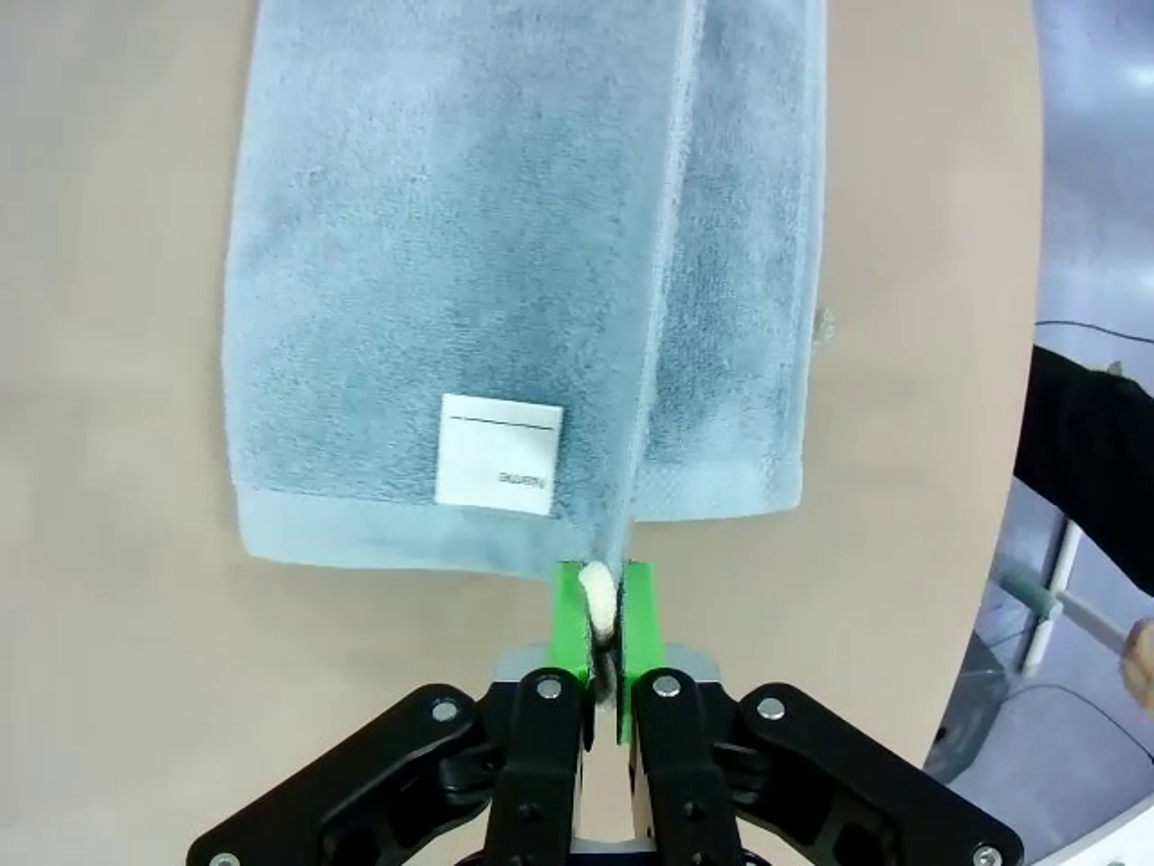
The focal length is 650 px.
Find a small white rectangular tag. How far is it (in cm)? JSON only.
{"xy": [502, 455], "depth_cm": 19.2}
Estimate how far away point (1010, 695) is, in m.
1.484
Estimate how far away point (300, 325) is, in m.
0.177
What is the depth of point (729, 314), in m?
0.195
